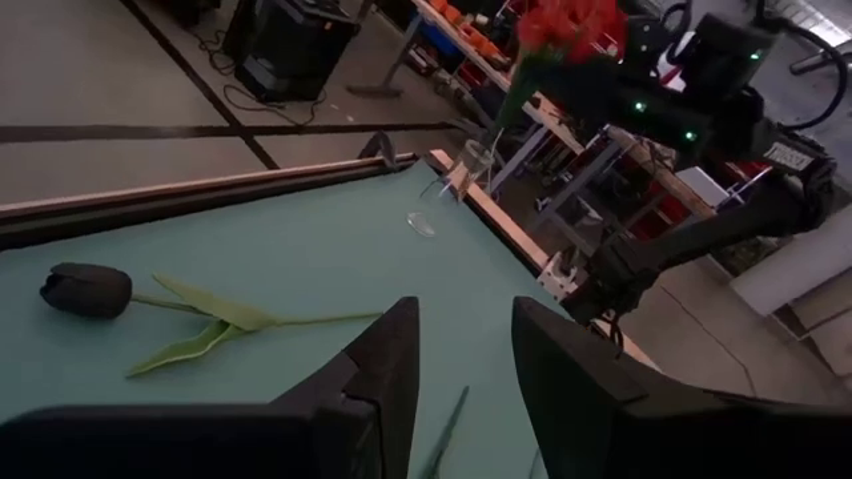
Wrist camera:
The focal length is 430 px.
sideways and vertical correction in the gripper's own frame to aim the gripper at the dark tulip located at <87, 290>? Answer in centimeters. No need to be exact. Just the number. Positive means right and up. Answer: (-23, -7)
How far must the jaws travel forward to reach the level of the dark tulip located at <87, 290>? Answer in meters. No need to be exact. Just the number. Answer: 0.15
